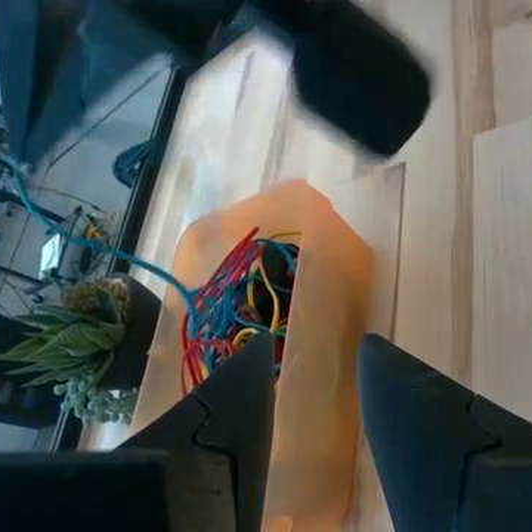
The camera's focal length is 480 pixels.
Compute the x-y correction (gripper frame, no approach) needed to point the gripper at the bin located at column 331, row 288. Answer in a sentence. It's 2.1 centimetres to the right and 4.1 centimetres down.
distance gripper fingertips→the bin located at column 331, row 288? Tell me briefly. Roughly 14.9 centimetres.
